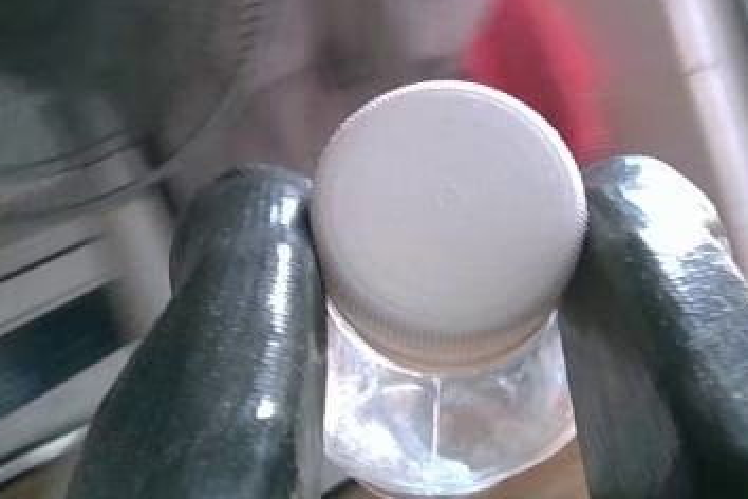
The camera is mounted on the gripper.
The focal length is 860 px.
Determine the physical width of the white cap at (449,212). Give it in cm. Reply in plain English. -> I'd estimate 2.8 centimetres.
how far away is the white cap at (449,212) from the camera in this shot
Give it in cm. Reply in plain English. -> That's 8.9 centimetres.
